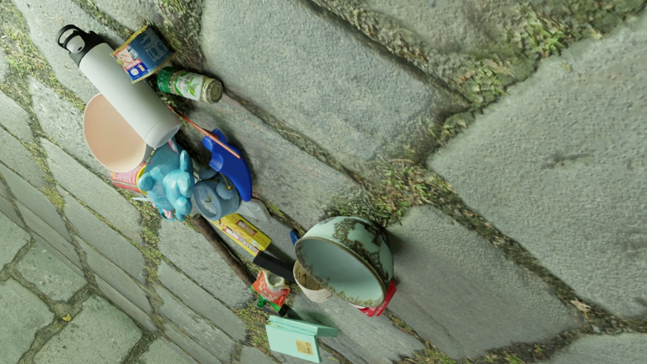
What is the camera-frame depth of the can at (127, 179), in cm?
132.5
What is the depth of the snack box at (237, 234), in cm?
124.3
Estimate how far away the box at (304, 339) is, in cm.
139.8
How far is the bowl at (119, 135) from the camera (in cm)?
111.4
